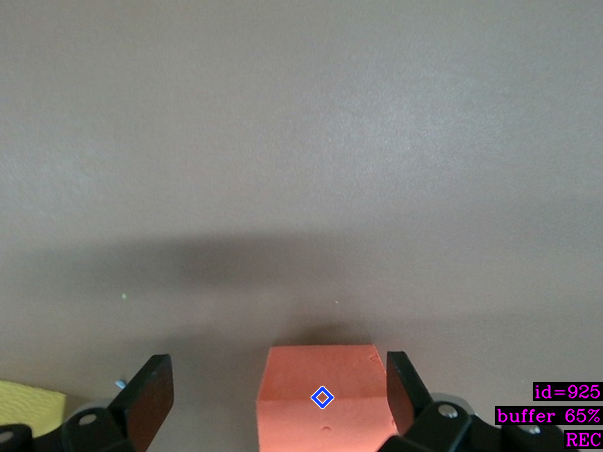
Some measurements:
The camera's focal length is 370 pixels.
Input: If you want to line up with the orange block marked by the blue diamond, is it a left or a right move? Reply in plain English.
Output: Pretty sure it's right.
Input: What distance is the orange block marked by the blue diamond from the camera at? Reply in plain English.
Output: About 0.164 metres from the camera.
